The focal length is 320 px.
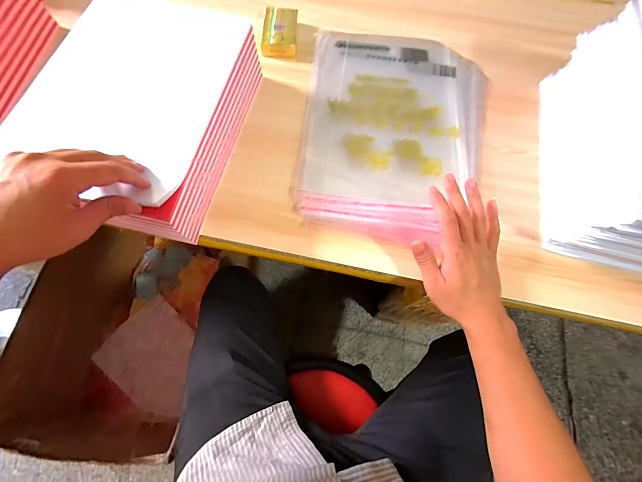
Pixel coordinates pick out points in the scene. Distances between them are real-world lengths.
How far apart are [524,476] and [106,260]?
1034mm

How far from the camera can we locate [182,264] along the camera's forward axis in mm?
1061

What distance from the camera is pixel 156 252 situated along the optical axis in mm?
1087

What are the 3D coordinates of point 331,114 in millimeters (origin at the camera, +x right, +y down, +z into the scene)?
(16, -193, 487)

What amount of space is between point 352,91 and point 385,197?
7.54 inches

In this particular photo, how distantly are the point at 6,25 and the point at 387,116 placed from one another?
1.807 ft

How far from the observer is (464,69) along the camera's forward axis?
537mm

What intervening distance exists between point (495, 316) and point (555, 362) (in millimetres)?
1075

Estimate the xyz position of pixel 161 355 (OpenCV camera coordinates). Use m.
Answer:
(-0.485, 0.350, 0.972)

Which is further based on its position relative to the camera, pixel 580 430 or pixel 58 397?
pixel 580 430

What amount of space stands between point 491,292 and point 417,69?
14.98 inches

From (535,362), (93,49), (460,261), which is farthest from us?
(535,362)

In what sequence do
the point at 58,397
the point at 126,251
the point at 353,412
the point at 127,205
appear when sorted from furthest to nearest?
the point at 126,251
the point at 58,397
the point at 353,412
the point at 127,205

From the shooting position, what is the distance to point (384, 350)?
3.641 feet

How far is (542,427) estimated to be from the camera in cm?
31.3

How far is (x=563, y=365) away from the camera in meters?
1.15

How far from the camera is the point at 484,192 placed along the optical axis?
0.45m

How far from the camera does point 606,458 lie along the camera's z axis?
1059 mm

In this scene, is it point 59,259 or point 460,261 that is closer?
point 460,261

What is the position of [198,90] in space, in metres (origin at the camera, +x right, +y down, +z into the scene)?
(-0.180, -0.220, 0.467)

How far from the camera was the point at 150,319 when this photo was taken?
0.99m

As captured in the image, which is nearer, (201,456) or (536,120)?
(201,456)

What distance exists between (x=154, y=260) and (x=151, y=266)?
0.082 ft
